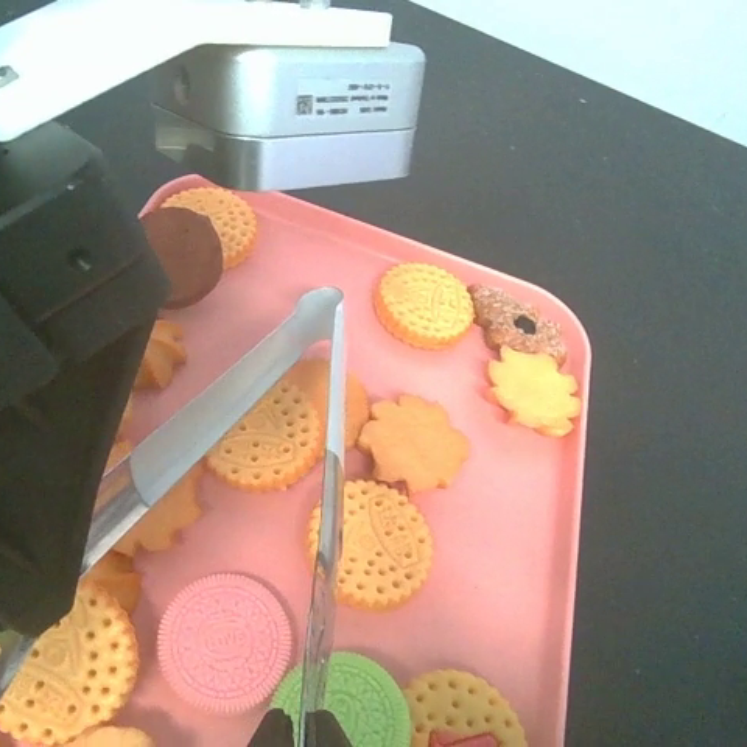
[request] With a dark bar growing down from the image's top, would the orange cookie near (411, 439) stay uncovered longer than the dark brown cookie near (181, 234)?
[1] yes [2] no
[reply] 1
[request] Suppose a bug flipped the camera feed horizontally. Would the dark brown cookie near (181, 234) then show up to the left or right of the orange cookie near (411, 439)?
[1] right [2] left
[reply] 1
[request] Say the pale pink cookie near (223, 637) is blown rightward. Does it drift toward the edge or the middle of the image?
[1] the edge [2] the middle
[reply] 2
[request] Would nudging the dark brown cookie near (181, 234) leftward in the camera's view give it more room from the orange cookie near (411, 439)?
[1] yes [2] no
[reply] 1
